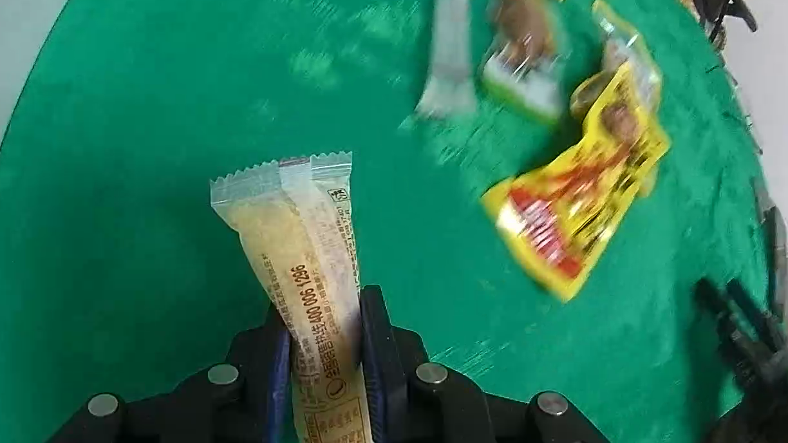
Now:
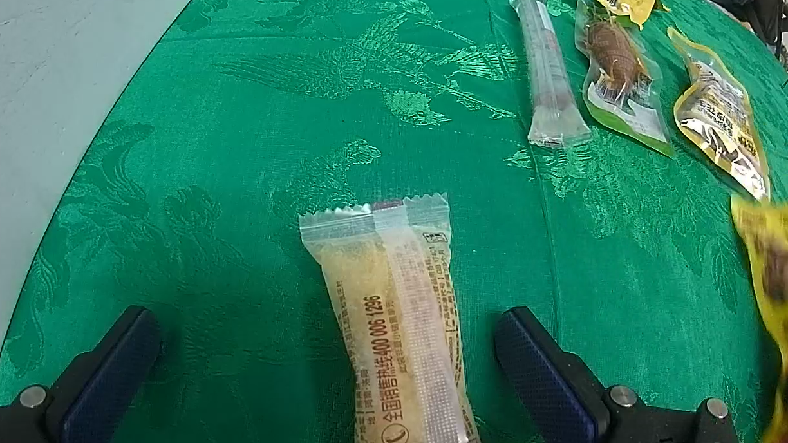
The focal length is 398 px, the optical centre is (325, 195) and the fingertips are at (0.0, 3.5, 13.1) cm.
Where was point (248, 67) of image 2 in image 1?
[162, 19]
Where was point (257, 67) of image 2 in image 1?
[171, 19]
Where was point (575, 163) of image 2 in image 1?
[459, 133]
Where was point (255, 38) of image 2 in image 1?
out of view
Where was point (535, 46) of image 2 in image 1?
[443, 15]
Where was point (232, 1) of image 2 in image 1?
out of view
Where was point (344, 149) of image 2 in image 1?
[245, 109]
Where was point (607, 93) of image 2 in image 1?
[507, 65]
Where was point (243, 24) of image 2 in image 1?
out of view
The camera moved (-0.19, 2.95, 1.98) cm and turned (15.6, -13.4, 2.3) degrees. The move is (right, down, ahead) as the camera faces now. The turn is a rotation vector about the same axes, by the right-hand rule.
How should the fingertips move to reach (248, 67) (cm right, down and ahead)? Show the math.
In image 1: (162, 19)
Lens distortion: too large to triangulate
Depth by eye ~ 19.1 cm
Right of the camera ~ -3.9 cm
Down from the camera ~ -6.4 cm
Offset = (right, down, depth) - fingertips = (-3.9, -6.4, 19.1) - (0.0, 3.5, 13.1) = (-3.9, -9.9, 6.0) cm
Between the fingers? no
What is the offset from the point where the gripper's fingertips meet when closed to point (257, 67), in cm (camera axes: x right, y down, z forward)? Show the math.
In image 1: (171, 19)
Lens distortion: too large to triangulate
Depth by eye ~ 19.1 cm
Right of the camera ~ -3.4 cm
Down from the camera ~ -6.5 cm
Offset = (right, down, depth) - fingertips = (-3.4, -6.5, 19.1) - (0.0, 3.5, 13.1) = (-3.4, -10.0, 6.0) cm
Between the fingers? no
